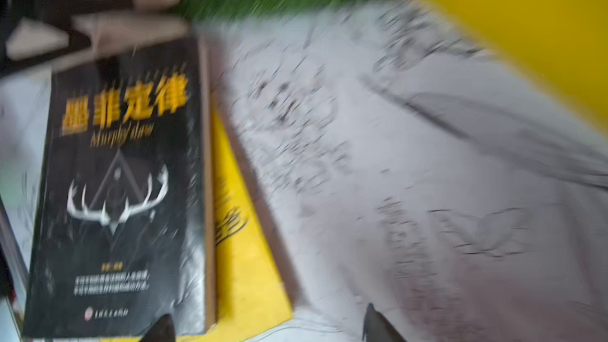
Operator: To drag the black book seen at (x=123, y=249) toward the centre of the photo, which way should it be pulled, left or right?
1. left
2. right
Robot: 2
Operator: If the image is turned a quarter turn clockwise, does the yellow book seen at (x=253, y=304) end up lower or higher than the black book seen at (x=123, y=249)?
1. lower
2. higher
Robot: 1
